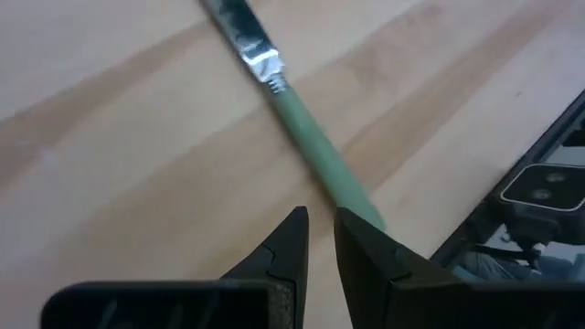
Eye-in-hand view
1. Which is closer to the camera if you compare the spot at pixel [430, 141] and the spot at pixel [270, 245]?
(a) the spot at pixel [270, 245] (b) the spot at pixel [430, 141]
(a) the spot at pixel [270, 245]
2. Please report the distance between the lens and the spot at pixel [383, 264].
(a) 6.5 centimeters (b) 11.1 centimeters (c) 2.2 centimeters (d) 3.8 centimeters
(a) 6.5 centimeters
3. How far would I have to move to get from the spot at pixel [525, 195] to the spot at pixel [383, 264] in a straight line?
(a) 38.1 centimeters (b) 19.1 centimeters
(b) 19.1 centimeters
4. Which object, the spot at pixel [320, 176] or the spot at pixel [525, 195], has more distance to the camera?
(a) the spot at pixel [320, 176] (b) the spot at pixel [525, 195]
(b) the spot at pixel [525, 195]
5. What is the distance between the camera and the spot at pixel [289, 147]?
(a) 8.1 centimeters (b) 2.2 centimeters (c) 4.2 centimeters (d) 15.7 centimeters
(d) 15.7 centimeters
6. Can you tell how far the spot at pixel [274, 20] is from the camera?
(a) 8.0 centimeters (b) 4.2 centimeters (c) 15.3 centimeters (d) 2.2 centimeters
(c) 15.3 centimeters
